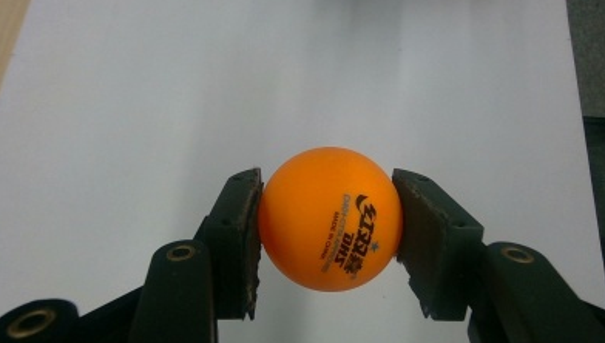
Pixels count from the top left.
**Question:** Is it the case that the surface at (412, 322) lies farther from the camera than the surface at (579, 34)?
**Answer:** No.

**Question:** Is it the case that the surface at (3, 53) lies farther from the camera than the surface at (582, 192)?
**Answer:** Yes.

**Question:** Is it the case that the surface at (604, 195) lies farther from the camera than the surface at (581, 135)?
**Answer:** Yes.

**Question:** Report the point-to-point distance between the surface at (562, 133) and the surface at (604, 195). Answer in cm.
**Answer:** 12.7 cm.

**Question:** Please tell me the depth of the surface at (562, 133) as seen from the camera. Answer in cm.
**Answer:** 23.0 cm.

